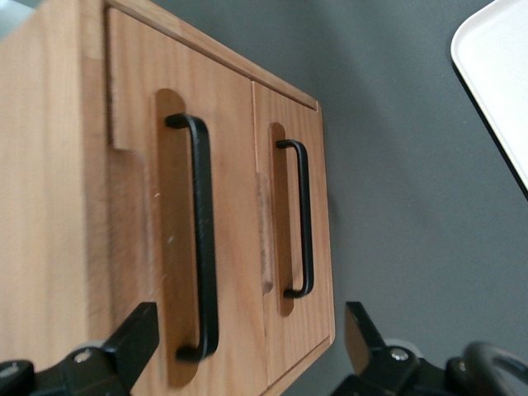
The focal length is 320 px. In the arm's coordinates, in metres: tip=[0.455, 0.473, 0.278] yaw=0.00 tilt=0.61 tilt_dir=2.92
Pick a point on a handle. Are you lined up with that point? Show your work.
Handle: at (202, 183)
Spot straight below the gripper: (393, 238)
Offset right in the image ≈ -0.048 m
Offset up in the image ≈ 0.063 m
Image right, in the arm's axes = (cos(yaw), sin(yaw)) = (cos(0.00), sin(0.00)) = (1.000, 0.000)
Image up, in the arm's axes = (-sin(yaw), cos(yaw)) = (0.000, 1.000)
Move = offset right * image right + offset up * image up = -0.048 * (1.000, 0.000) + 0.063 * (0.000, 1.000) = (-0.048, 0.063) m
New position = tip + move = (0.455, 0.473) + (-0.048, 0.063) = (0.407, 0.536) m
Distance to move = sqrt((-0.048)^2 + 0.063^2) = 0.079 m
Lined up (within 0.02 m)? 0.079 >= 0.02, so no
